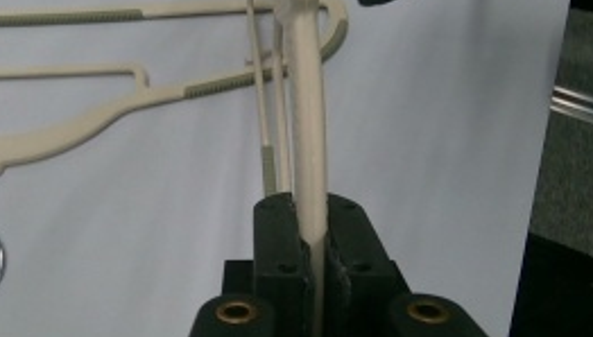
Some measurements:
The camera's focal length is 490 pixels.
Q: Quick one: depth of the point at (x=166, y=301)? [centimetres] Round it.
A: roughly 21 cm
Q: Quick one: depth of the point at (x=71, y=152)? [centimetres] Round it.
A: roughly 25 cm
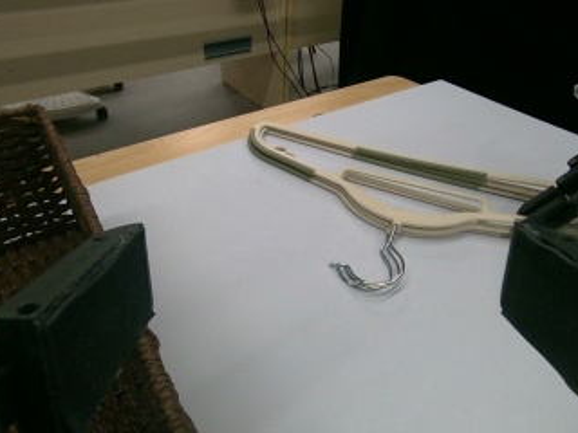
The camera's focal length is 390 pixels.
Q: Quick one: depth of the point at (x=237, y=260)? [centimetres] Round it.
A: roughly 34 cm
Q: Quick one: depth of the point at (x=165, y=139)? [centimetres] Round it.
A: roughly 53 cm
